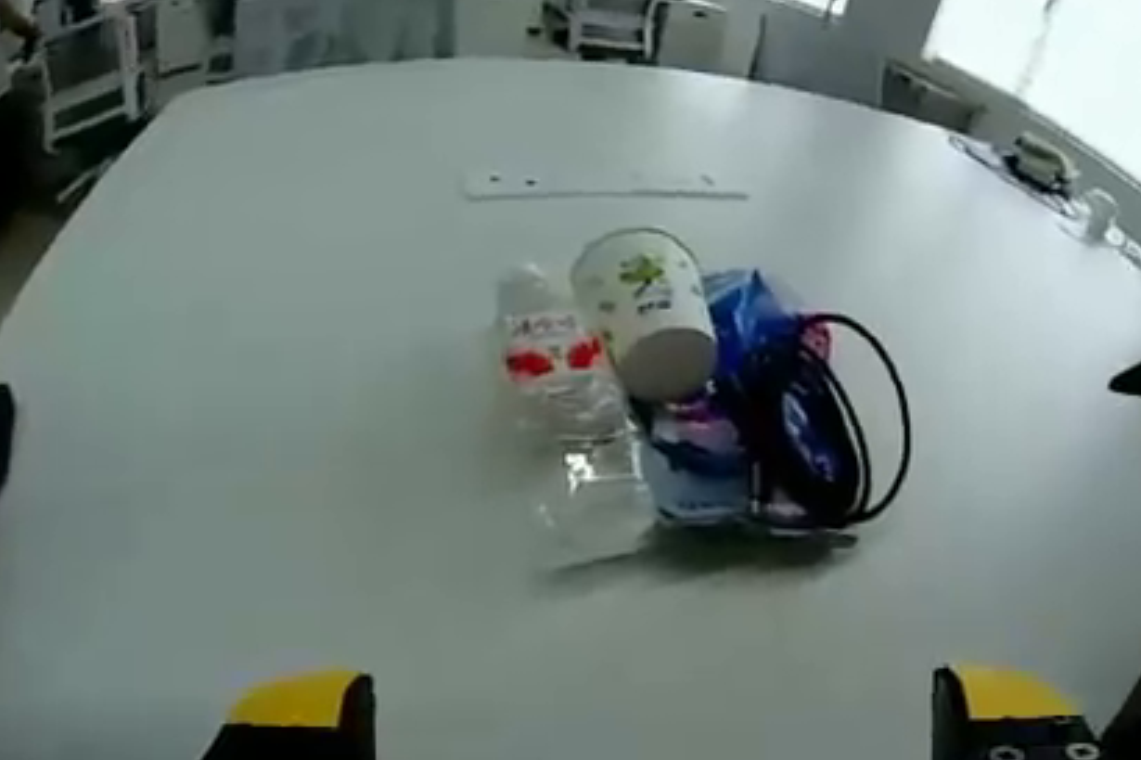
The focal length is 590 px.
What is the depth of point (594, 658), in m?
0.22
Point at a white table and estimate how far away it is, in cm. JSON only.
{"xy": [301, 315], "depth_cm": 32.6}
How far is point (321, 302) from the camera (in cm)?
33.9
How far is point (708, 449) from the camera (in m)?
0.29
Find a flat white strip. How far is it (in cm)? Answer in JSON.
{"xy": [602, 187], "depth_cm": 53.1}
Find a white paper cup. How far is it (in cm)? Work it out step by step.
Pixel: (649, 310)
Endpoints: (597, 333), (706, 297)
Span in pixels = √((706 − 597)² + (333 − 297)²) = 115 px
Actual span ≈ 5.8 cm
Depth = focal length × actual span / span in pixels = 590 × 5.8 / 115 = 29.8 cm
